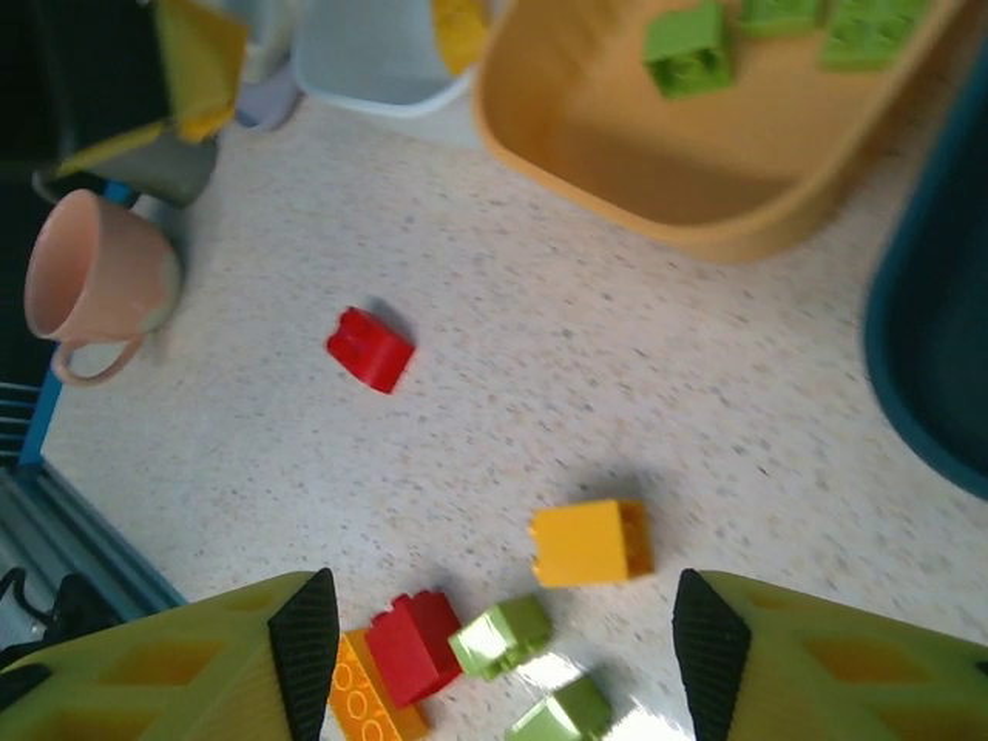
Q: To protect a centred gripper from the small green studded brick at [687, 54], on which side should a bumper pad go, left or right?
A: right
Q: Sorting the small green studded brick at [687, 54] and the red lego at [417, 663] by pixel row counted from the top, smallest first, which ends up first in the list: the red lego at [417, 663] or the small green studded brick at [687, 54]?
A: the small green studded brick
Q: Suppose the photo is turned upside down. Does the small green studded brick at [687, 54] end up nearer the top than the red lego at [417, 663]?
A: no
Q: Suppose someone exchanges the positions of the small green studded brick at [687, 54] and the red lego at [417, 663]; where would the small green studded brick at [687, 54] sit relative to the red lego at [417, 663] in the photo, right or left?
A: left
